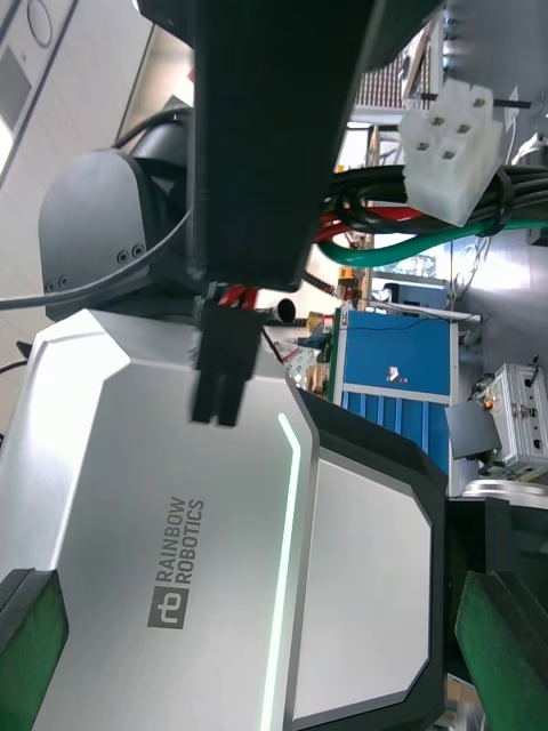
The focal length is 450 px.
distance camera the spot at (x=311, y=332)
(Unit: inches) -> 121.5 inches.
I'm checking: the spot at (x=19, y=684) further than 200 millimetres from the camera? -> No.
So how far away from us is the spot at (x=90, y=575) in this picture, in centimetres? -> 19.4 centimetres.
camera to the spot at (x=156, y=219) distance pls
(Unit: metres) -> 0.290 metres.
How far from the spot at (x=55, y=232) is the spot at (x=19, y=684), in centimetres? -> 28.5 centimetres.
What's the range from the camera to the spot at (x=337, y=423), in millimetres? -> 293 millimetres.
